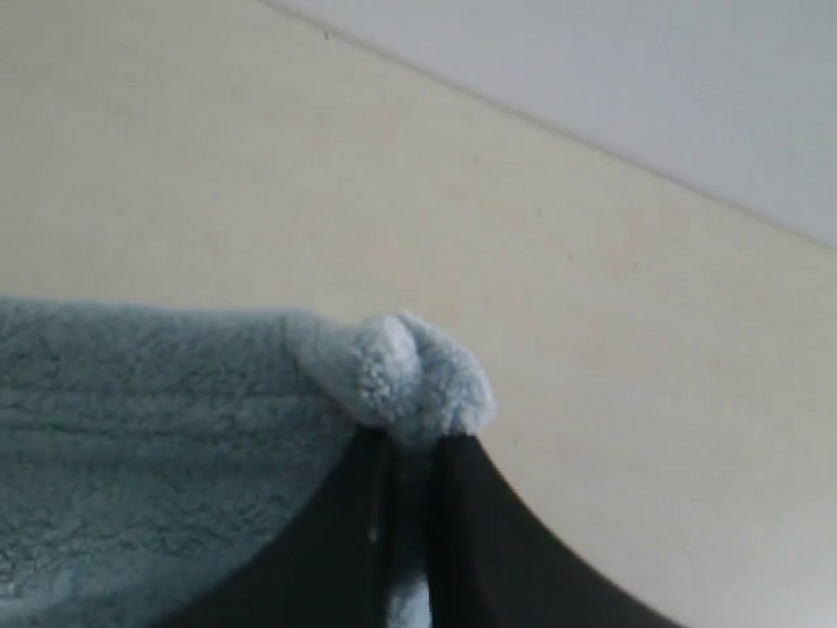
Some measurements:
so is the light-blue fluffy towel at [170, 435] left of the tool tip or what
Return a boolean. True
